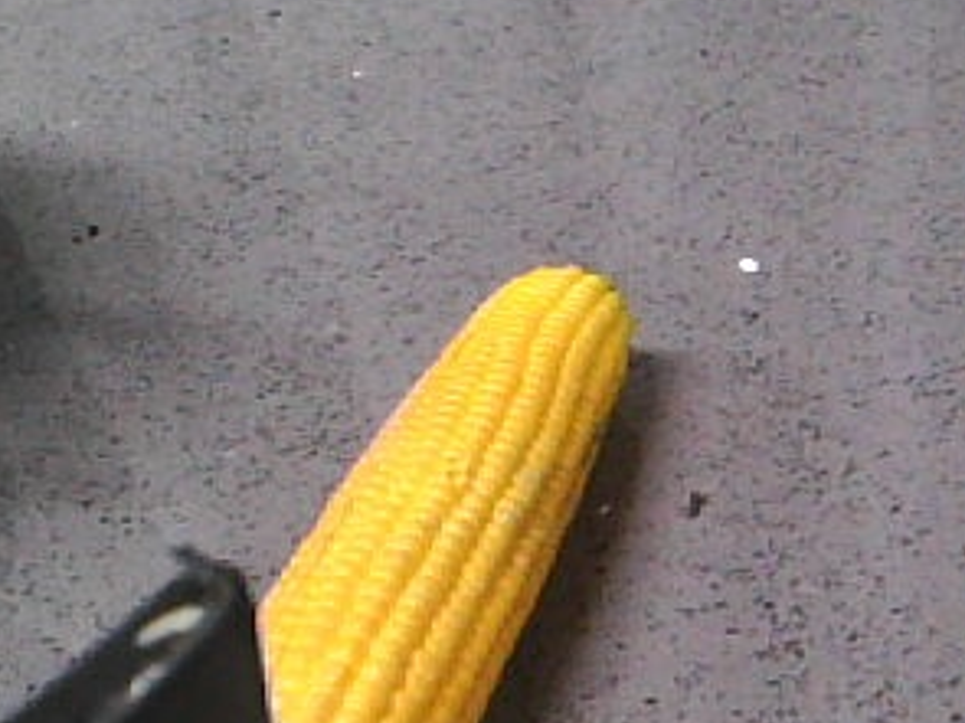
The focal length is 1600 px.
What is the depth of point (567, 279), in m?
0.407
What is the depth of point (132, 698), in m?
0.089
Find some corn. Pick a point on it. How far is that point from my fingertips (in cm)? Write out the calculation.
Where the fingertips would meet: at (722, 662), depth ≈ 11.7 cm
Corn: at (397, 606), depth ≈ 31.5 cm
Ahead = object depth - fingertip depth = 31.5 - 11.7 = 19.8 cm
Right of the fingertips ≈ -6.3 cm
Down from the fingertips ≈ 4.3 cm
Straight-line distance = sqrt(ahead^2 + right^2 + down^2) = sqrt(19.8^2 + (-6.3)^2 + 4.3^2) = 21.2 cm
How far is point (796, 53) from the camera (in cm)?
56.9
